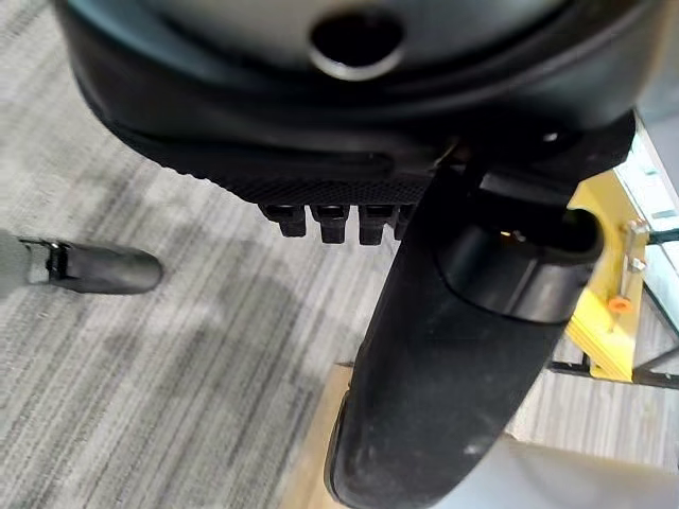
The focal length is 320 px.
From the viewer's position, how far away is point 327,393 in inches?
23.22

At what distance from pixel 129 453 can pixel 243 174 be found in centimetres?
56.7

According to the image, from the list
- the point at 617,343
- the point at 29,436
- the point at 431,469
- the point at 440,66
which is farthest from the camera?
the point at 617,343

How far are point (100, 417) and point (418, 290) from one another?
57.2 centimetres

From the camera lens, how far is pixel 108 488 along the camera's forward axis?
444 mm

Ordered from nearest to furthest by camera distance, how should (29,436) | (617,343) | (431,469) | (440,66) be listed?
(440,66), (431,469), (29,436), (617,343)

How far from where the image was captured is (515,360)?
0.061 m

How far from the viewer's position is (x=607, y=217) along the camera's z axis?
2.849 ft

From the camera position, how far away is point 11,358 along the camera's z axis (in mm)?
409

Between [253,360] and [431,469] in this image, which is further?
[253,360]

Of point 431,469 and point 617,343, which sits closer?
point 431,469

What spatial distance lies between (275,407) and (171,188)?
15.73 inches

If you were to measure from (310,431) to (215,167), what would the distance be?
1.951 ft

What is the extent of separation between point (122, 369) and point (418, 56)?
57.1cm

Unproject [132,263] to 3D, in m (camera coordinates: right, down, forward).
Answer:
(-0.318, -0.006, 0.458)

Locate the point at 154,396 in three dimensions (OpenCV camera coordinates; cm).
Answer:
(-29.8, 19.0, 47.7)

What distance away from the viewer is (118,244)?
476 millimetres

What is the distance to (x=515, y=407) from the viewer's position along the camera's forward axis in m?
0.067

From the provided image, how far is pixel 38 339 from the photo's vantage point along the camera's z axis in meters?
0.425

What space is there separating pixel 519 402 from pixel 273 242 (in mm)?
547

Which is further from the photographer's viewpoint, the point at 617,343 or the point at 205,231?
the point at 617,343

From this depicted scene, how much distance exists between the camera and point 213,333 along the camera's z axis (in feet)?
1.702

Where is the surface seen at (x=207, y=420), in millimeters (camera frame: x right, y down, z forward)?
(-230, 237, 501)
